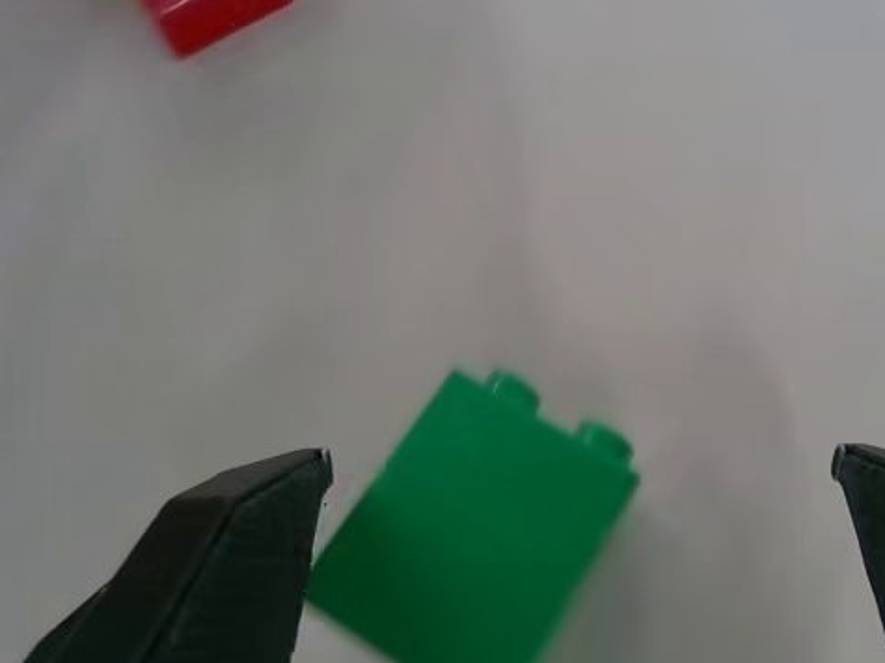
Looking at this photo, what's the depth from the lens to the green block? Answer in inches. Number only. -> 4
